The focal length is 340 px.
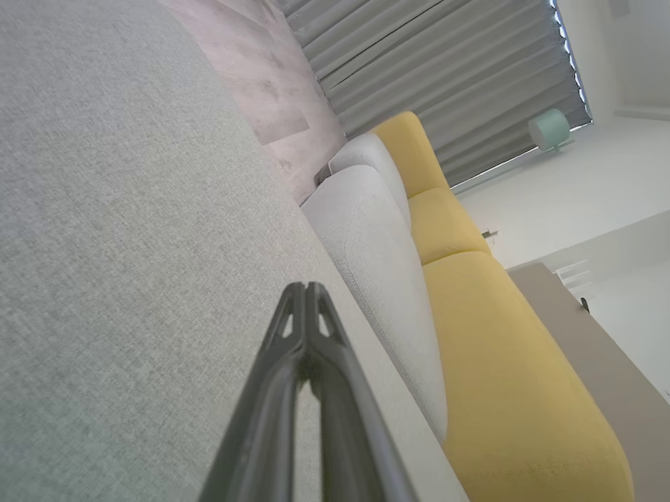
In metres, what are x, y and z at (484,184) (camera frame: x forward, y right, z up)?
(3.309, 1.369, 0.615)

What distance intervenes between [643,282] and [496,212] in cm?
105.0

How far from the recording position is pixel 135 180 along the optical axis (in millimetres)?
176

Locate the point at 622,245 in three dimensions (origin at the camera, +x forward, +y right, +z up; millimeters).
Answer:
(1821, 1457, 29)

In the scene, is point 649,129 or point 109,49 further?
point 649,129

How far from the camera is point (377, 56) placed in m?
3.286

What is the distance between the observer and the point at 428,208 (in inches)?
95.14

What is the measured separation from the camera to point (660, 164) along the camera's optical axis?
2.128 meters

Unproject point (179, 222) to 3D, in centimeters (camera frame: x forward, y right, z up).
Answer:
(19.1, -9.0, 1.7)

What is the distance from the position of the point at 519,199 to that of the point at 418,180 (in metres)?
0.741

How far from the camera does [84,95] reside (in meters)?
0.171

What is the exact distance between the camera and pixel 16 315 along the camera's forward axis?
10.3 centimetres

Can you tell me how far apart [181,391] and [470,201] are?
3.243m

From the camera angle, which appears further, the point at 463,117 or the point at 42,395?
the point at 463,117

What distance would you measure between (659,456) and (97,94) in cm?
135.9

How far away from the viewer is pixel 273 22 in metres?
2.647

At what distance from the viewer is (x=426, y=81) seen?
3336 mm

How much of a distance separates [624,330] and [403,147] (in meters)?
1.839

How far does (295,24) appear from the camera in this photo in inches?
126.86

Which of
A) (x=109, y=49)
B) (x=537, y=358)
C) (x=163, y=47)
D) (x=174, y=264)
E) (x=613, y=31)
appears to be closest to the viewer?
(x=174, y=264)

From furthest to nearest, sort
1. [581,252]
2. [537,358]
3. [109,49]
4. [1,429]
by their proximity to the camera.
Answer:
[581,252] > [537,358] > [109,49] > [1,429]

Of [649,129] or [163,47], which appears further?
[649,129]

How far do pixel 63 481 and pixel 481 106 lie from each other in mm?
3876
